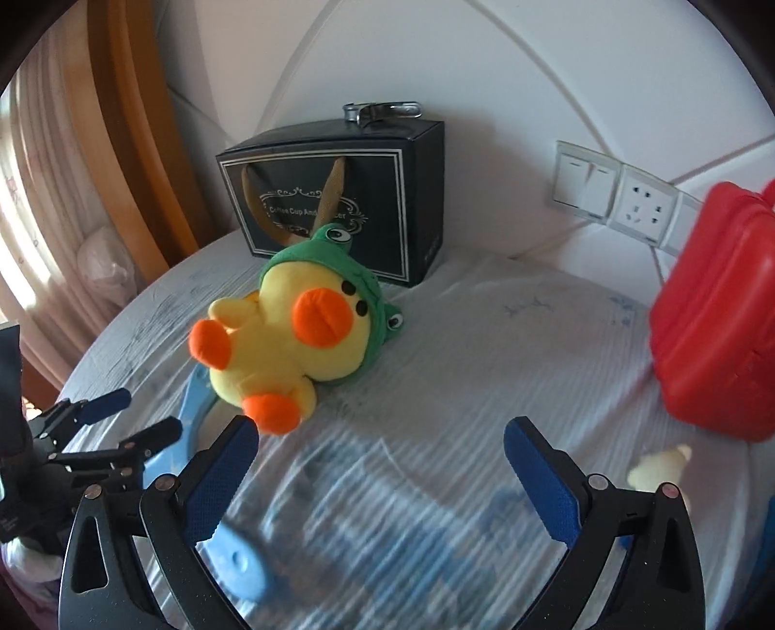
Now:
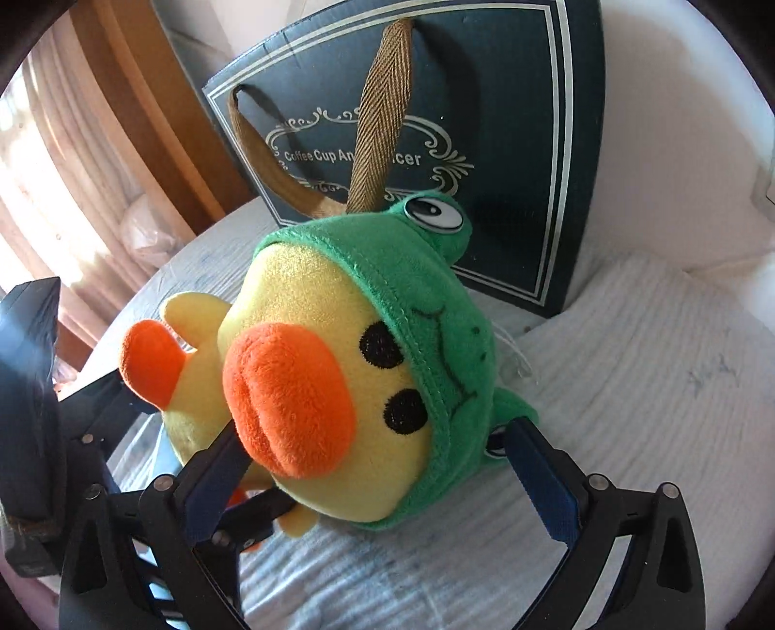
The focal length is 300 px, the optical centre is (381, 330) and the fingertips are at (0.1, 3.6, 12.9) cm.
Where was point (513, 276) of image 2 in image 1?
[389, 268]
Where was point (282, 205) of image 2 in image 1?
[264, 239]
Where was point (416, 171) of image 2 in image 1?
[343, 221]
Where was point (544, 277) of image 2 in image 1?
[405, 268]
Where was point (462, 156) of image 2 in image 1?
[363, 214]
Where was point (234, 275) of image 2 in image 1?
[224, 284]
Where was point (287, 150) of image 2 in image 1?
[271, 206]
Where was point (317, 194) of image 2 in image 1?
[287, 232]
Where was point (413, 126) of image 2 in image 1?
[343, 201]
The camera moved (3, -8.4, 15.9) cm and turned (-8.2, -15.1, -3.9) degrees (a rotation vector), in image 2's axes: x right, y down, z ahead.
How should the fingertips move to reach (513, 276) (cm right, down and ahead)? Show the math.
Same point in image 1: (389, 268)
Lens distortion: small
Corrected for the turn = (389, 268) rotated by (8.2, 15.1, 3.9) degrees = (479, 221)
Shift in y = 221 − 276 = -55 px
Pixels from centre = 221 − 330 = -109 px
Depth = (focal length × move down − pixels from centre × move ahead) ÷ shift = (300 × (-8.4) − (-109) × 15.9) ÷ (-55) = (-2520 − (-1733.1)) ÷ (-55) = -786.9 ÷ (-55) = 14.3 cm
Right of the camera ≈ 6.9 cm
Down from the camera ≈ -2.8 cm
From the fingertips = (right, down, depth) − fingertips = (6.9, -2.8, 14.3) − (0.1, 3.6, 12.9) = (6.8, -6.4, 1.4) cm
Is that point where the fingertips would close? no
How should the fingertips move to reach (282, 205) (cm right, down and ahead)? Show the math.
Same point in image 1: (264, 239)
Lens distortion: too large to triangulate
Depth by eye ≈ 24.6 cm
Right of the camera ≈ -9.0 cm
Down from the camera ≈ -11.3 cm
From the fingertips = (right, down, depth) − fingertips = (-9.0, -11.3, 24.6) − (0.1, 3.6, 12.9) = (-9.1, -14.9, 11.7) cm
Is that point where the fingertips would close? no
